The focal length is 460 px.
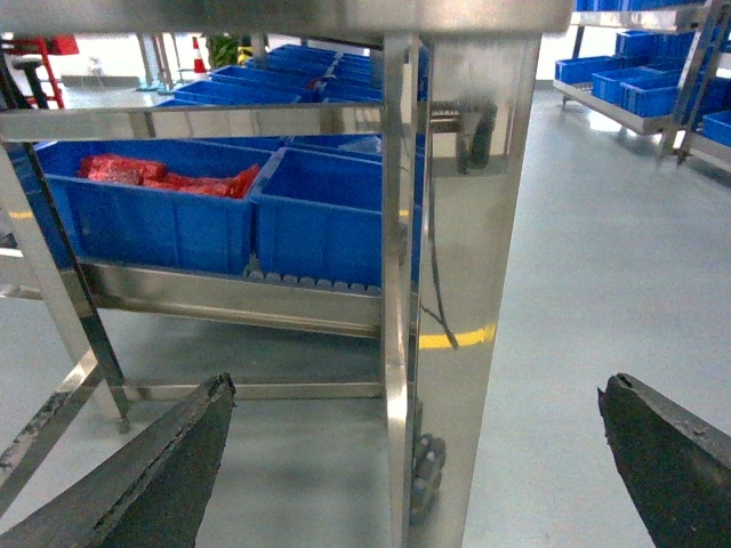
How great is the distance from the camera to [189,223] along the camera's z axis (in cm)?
88.2

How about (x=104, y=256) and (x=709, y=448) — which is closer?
(x=709, y=448)

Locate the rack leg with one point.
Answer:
(400, 285)

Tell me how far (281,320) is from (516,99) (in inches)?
32.44

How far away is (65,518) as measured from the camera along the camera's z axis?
6.3 centimetres

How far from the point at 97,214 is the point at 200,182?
25.5 centimetres

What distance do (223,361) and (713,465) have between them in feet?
3.847

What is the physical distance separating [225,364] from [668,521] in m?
1.146

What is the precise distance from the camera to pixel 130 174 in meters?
1.063

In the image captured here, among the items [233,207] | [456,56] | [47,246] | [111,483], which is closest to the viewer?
[111,483]

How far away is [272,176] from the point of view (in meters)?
0.964

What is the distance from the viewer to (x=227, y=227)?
88.9cm

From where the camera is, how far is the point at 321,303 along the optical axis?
3.020ft

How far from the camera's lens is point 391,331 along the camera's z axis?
805 millimetres

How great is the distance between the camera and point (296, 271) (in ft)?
3.128

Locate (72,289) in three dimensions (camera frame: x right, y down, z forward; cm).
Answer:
(-53.1, 1.0, 78.9)

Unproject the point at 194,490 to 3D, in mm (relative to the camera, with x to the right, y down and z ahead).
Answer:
(-34, 39, 86)

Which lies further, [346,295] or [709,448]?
[346,295]
